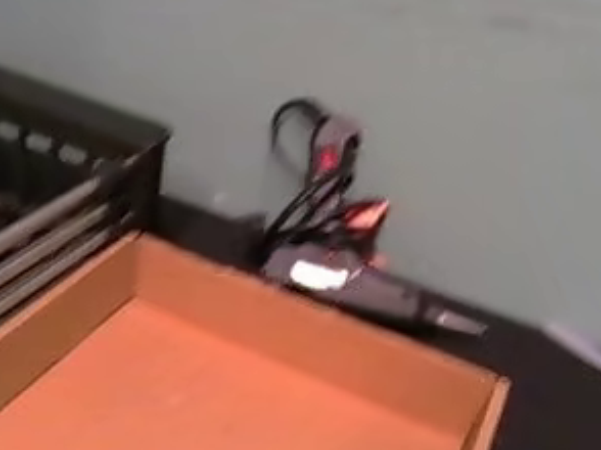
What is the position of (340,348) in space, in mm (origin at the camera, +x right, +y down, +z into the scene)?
(19, 60, 388)

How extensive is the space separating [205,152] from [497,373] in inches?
8.95

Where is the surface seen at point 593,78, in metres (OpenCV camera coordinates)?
(0.143, -0.071, 0.411)

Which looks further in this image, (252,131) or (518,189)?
(252,131)

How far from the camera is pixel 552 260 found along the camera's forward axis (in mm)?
456

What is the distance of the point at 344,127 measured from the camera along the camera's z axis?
17.92 inches

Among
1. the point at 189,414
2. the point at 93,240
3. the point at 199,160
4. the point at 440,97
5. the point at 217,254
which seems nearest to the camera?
the point at 189,414

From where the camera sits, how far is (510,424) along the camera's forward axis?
0.397 metres

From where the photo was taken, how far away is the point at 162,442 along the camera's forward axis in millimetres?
343

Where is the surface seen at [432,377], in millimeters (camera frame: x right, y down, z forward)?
(61, 71, 373)

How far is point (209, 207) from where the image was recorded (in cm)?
53.9

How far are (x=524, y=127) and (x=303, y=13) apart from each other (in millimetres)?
135

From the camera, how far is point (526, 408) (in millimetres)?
410

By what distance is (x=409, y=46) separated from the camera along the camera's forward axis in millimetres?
441

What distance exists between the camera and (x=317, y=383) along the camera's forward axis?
0.397m

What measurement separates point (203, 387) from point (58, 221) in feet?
0.339

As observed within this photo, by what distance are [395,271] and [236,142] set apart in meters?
0.127

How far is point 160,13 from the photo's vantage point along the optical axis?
496 mm

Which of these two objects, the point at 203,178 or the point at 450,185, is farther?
the point at 203,178

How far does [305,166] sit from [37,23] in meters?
0.207

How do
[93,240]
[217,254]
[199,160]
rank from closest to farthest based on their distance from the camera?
[93,240]
[217,254]
[199,160]

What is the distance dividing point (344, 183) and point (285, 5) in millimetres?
105

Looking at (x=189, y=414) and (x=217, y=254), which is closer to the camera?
(x=189, y=414)
